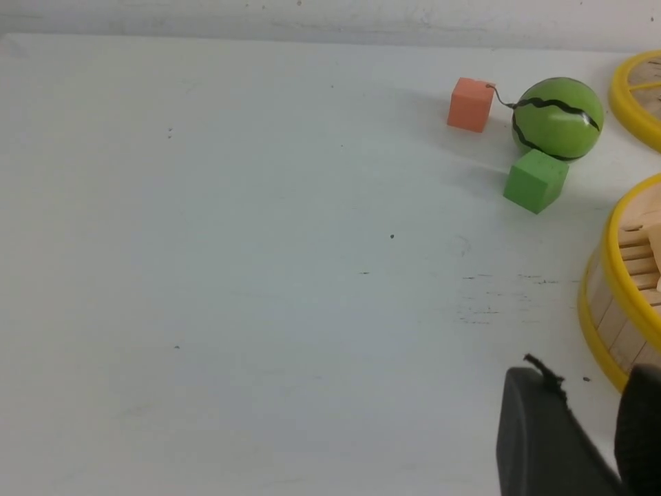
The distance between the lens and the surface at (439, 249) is 19.1 inches.
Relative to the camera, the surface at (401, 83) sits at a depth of 26.2 inches.
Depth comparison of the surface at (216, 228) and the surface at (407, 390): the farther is the surface at (216, 228).
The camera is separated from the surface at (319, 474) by 13.8 inches.
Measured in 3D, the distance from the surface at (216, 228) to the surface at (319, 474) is 8.7 inches.
